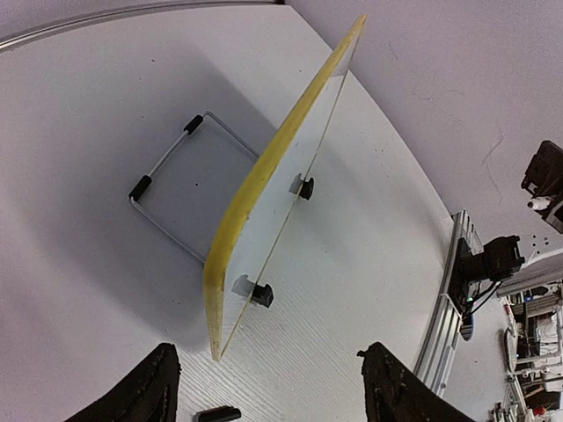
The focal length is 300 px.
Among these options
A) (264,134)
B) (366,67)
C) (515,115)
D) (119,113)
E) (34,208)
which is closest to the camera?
(34,208)

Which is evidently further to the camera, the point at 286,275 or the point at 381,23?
the point at 381,23

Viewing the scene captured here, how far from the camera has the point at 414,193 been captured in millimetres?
597

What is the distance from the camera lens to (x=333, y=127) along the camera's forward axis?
507 mm

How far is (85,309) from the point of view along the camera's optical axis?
0.680ft

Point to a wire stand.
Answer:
[177, 188]

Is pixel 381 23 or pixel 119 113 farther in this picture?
pixel 381 23

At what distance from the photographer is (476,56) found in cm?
49.4

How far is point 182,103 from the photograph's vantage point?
34.3 centimetres

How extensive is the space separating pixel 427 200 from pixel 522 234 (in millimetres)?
331

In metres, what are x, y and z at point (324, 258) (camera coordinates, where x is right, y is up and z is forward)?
(0.065, -0.069, 0.379)

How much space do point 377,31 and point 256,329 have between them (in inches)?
26.34

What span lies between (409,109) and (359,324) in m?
0.53

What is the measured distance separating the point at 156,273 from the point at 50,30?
351mm

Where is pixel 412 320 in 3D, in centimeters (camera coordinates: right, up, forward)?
(23.1, -19.2, 44.1)

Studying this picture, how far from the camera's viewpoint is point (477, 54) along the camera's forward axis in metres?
0.49

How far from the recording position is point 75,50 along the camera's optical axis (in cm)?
27.9

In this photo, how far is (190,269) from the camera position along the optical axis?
276 millimetres
